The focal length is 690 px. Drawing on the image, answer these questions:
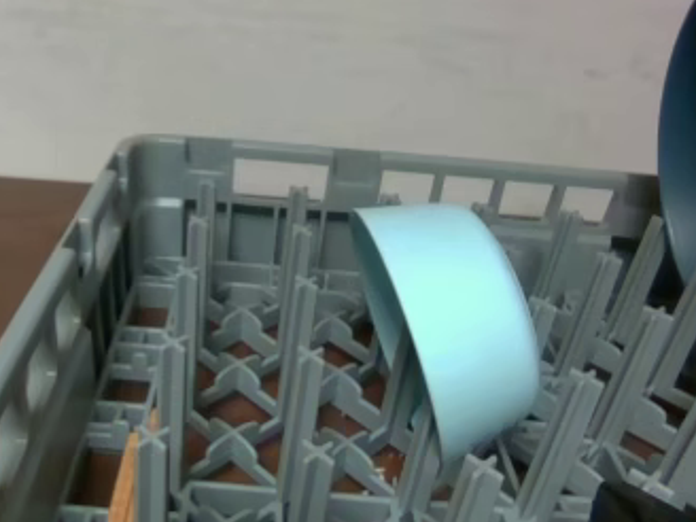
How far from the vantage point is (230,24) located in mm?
538

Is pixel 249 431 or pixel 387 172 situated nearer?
pixel 249 431

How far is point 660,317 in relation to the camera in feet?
1.066

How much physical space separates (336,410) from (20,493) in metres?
0.175

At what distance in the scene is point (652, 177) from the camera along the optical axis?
1.520ft

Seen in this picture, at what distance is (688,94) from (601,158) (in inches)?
8.59

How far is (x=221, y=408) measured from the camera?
0.344m

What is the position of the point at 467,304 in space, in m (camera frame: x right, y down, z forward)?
(0.043, 0.016, 0.266)

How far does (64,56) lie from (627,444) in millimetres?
478

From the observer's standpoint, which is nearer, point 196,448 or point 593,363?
point 196,448

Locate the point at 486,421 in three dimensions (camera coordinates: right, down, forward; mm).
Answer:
(52, 61, 272)

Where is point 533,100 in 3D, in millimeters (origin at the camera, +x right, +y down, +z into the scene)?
(147, -129, 595)

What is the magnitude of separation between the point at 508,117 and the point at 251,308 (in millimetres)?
302

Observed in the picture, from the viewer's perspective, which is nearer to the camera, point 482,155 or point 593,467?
point 593,467

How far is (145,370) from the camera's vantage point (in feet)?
1.153

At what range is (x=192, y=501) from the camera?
279mm

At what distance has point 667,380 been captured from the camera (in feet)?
1.347

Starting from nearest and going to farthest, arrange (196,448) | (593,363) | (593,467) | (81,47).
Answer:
1. (196,448)
2. (593,467)
3. (593,363)
4. (81,47)

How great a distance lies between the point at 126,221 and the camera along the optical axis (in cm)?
39.0

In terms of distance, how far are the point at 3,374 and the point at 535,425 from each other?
26.0 centimetres

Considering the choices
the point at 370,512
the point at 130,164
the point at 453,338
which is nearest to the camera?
the point at 453,338

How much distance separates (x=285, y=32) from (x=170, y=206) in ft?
0.637

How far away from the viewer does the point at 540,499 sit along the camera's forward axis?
11.86 inches
